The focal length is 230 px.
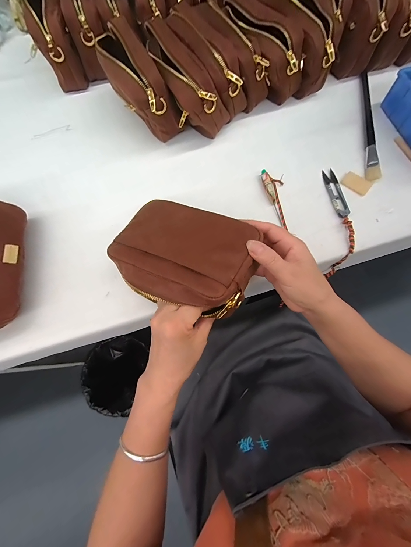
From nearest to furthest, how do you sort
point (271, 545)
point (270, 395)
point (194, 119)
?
point (271, 545)
point (270, 395)
point (194, 119)

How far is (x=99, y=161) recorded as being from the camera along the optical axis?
0.447 meters

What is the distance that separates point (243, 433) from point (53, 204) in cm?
45.9

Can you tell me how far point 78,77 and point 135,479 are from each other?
0.711 meters

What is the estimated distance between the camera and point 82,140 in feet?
1.506

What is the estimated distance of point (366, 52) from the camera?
0.461 m

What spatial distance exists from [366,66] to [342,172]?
0.287 metres

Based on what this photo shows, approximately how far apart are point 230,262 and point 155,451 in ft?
0.747

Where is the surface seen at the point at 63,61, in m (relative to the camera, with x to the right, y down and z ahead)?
(-0.283, -0.423, 0.456)

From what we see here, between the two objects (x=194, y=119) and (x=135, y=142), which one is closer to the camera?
(x=194, y=119)

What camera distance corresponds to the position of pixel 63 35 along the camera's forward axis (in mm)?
430

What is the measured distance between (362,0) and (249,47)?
23.7cm

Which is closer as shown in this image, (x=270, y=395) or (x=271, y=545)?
(x=271, y=545)

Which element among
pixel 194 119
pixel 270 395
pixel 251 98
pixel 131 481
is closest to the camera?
pixel 131 481

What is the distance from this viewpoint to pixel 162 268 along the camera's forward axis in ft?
0.850

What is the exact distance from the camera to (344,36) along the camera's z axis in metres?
0.454

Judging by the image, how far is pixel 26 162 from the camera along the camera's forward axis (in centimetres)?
42.0

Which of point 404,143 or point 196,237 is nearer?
point 196,237

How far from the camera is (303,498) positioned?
0.205m

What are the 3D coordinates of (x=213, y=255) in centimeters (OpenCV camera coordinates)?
(0.9, -2.0, 25.6)

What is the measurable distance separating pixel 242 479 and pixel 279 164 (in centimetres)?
47.0

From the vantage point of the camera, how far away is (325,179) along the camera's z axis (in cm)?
41.3

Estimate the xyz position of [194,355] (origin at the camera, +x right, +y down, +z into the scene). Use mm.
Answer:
(-13, 93, 256)
